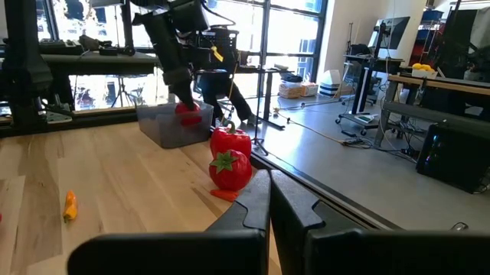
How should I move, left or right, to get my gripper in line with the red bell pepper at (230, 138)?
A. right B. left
B. left

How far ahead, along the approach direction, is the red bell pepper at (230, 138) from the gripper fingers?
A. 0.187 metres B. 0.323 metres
B. 0.323 metres

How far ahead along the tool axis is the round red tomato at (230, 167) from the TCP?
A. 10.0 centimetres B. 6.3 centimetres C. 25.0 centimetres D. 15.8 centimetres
C. 25.0 centimetres

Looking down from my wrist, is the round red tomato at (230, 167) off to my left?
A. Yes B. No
A. Yes

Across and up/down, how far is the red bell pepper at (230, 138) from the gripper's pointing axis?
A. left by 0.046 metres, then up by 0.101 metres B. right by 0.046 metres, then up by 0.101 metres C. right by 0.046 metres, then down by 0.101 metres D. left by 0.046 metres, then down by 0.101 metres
D. left by 0.046 metres, then down by 0.101 metres

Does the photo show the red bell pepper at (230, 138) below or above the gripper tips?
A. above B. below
A. above

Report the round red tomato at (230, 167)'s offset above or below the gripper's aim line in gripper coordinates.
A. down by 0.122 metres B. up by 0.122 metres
A. down by 0.122 metres

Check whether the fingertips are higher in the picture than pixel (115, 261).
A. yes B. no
A. yes

